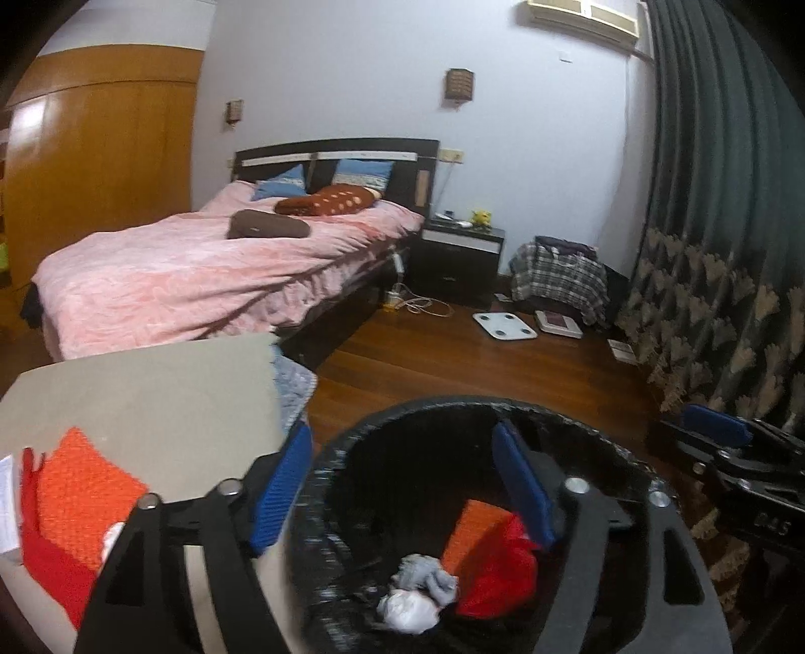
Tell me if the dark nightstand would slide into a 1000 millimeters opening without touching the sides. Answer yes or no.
Yes.
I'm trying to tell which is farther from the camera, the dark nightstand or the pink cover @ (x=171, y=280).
dark nightstand
